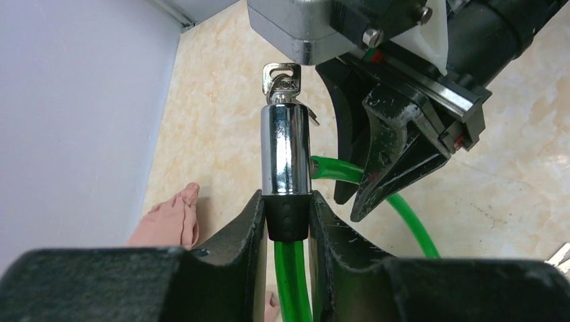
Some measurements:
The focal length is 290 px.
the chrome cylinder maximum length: 39 mm
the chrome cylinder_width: 20 mm
